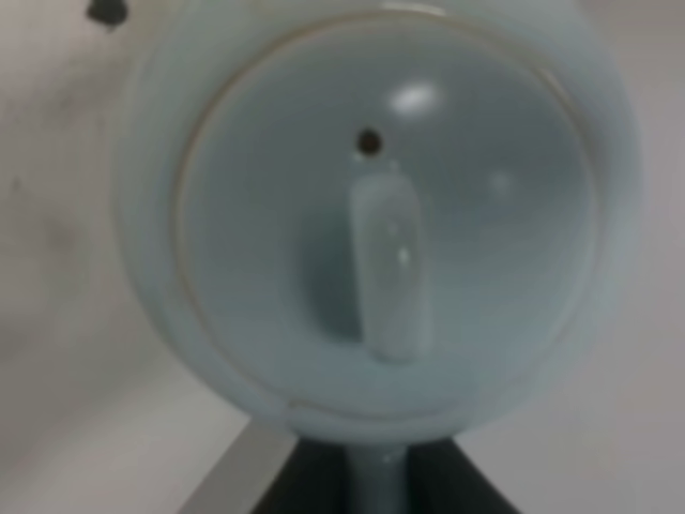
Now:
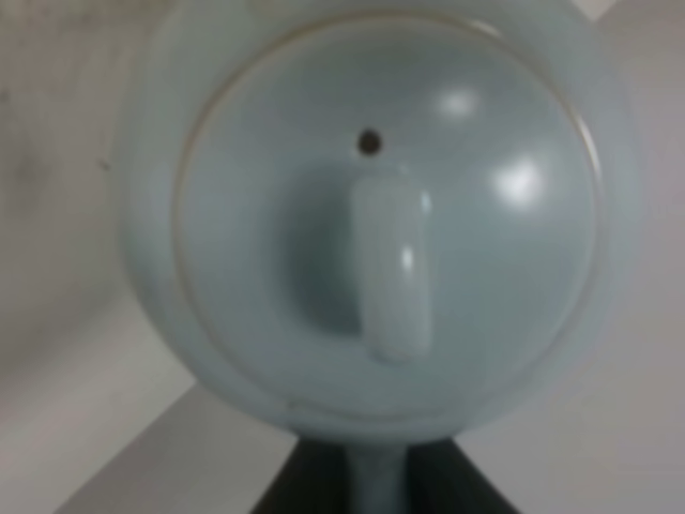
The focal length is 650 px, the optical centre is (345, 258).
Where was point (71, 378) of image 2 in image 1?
[153, 397]
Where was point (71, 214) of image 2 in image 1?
[107, 262]
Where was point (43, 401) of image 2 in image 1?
[134, 421]
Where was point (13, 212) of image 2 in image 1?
[55, 272]
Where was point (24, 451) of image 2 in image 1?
[130, 465]
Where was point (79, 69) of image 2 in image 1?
[75, 143]
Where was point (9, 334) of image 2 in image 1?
[84, 371]
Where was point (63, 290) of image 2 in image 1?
[122, 326]
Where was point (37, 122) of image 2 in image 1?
[53, 195]
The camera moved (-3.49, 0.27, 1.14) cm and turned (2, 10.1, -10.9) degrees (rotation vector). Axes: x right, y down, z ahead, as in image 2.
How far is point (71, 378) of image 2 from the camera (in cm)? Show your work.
In image 1: (153, 397)
Lens distortion: small
Corrected for the turn = (153, 397) rotated by (-2, -10.1, 10.9) degrees = (-9, 379)
Shift in x = -9 - 71 = -80 px
Pixels from centre = -9 - 345 = -354 px
Depth = (focal length * move right - pixels from centre * move ahead) / shift = (650 * (-3.49) - (-354) * 1.14) / (-80) = (-2268.5 - (-403.56)) / (-80) = -1864.94 / (-80) = 23.3 cm
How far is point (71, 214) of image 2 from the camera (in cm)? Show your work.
In image 1: (107, 262)
Lens distortion: small
Corrected for the turn = (107, 262) rotated by (-2, -10.1, 10.9) degrees = (-31, 225)
Shift in x = -31 - 71 = -102 px
Pixels from centre = -31 - 345 = -376 px
Depth = (focal length * move right - pixels from centre * move ahead) / shift = (650 * (-3.49) - (-376) * 1.14) / (-102) = (-2268.5 - (-428.64)) / (-102) = -1839.86 / (-102) = 18.0 cm
